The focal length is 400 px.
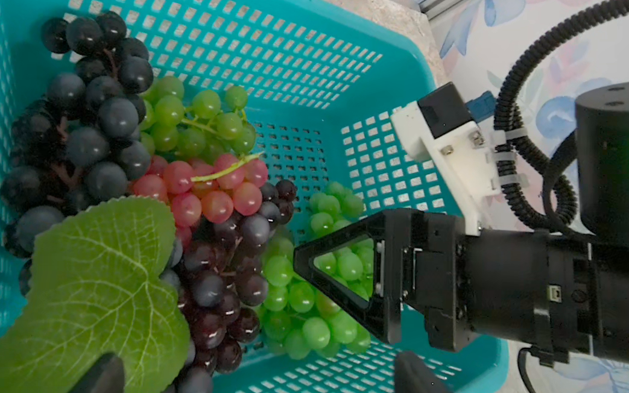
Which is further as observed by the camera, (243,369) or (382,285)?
(243,369)

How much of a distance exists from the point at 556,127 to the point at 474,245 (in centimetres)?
50.5

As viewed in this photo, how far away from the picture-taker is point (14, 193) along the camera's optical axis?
0.15 meters

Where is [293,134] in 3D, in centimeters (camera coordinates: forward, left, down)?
(37.7, 2.1, -5.5)

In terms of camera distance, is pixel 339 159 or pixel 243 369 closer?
pixel 243 369

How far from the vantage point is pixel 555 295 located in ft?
0.66

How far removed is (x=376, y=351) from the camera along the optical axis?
1.110ft

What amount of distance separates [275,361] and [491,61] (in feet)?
1.91

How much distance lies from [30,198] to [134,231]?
5.4 cm

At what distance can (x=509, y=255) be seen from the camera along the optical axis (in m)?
0.22

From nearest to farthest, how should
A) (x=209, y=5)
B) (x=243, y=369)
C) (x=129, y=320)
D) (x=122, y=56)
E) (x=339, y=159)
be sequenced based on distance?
(x=129, y=320)
(x=122, y=56)
(x=209, y=5)
(x=243, y=369)
(x=339, y=159)

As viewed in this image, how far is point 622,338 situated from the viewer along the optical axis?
189 mm

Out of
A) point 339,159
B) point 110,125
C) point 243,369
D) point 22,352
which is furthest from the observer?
point 339,159

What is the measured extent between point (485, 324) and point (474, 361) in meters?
0.12

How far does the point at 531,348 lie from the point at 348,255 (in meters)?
0.11

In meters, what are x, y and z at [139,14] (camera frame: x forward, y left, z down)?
(0.213, 0.102, -0.098)

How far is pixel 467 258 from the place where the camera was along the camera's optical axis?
0.741 ft

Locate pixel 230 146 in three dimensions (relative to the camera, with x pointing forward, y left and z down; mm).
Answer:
(274, 59, -33)

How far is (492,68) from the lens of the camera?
0.68 metres

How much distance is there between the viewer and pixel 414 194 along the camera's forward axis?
1.215 feet

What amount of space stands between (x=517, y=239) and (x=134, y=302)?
18.0cm

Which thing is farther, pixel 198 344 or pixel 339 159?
pixel 339 159

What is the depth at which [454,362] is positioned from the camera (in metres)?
0.33
